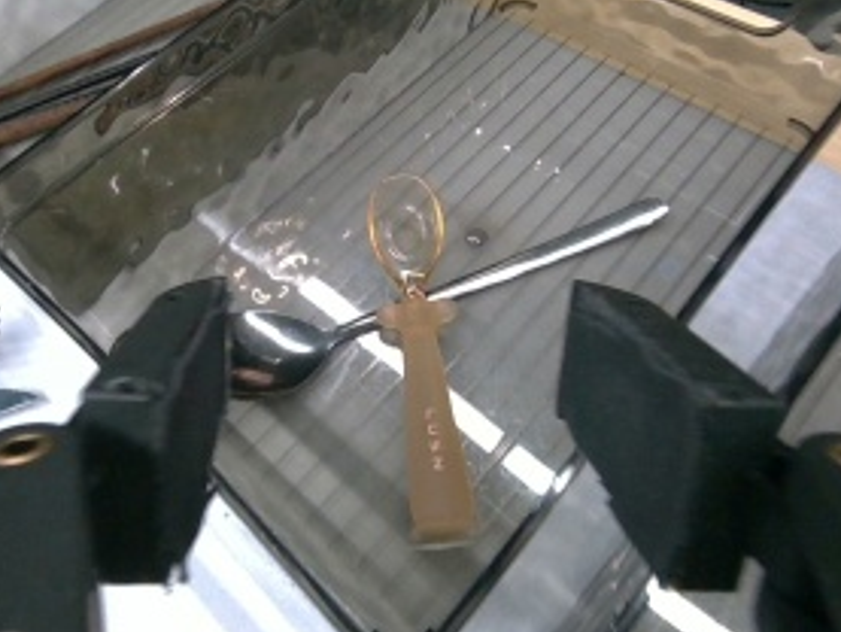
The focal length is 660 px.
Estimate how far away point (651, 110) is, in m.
0.28
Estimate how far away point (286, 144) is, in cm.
27.8
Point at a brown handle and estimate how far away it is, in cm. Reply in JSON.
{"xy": [444, 515], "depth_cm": 19.3}
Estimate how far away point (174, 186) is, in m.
0.25
